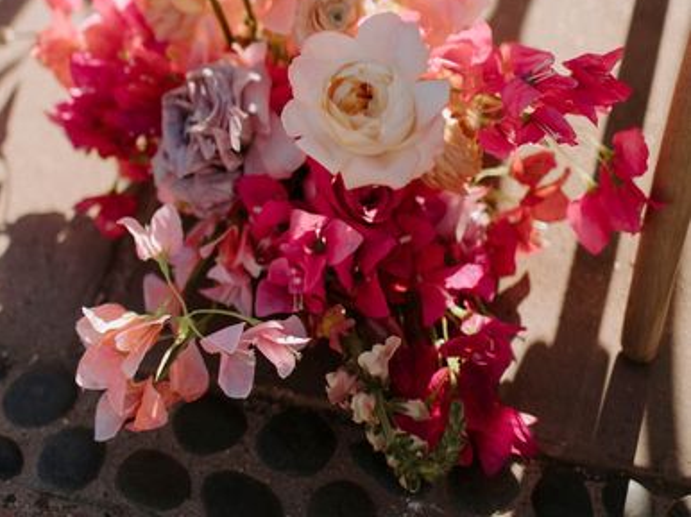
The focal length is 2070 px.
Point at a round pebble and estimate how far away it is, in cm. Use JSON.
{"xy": [296, 442], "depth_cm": 117.2}
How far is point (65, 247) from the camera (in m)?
1.275
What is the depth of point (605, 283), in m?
1.248
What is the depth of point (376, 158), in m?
1.028
